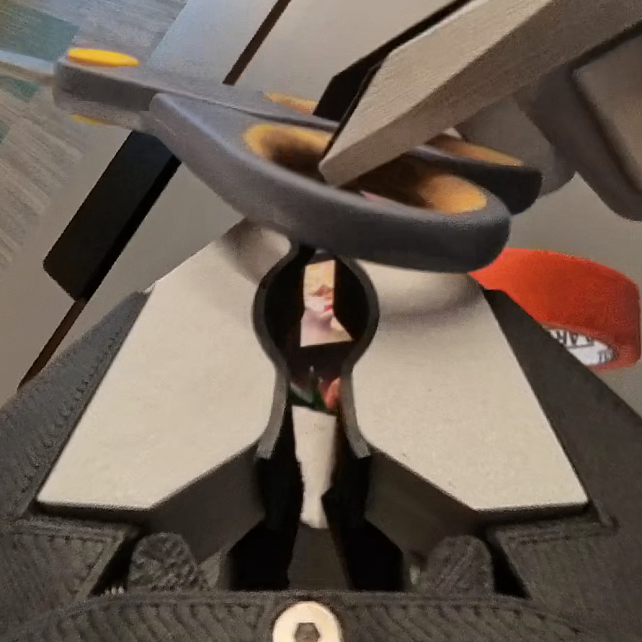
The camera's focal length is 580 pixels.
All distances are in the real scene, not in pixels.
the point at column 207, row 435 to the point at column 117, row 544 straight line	1.5 cm
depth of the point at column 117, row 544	6.6 cm
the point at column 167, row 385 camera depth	8.2 cm
